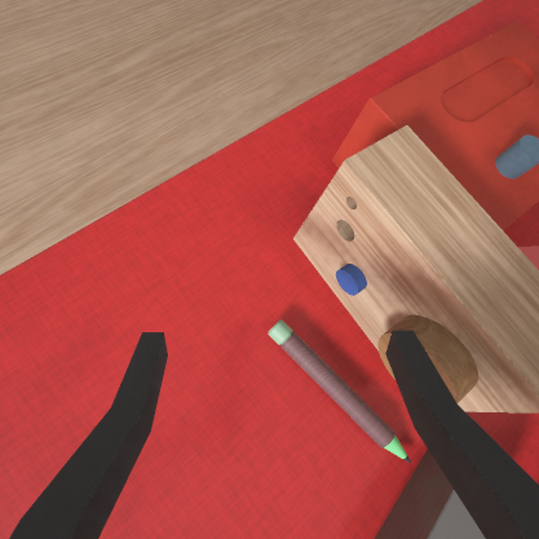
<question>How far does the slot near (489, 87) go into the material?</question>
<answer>~0.3 cm</answer>
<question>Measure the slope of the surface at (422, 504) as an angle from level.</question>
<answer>~90 deg</answer>
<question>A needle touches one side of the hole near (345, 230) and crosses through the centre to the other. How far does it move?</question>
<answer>~1.2 cm</answer>
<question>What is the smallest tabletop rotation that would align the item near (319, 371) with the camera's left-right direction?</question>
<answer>~43 deg</answer>
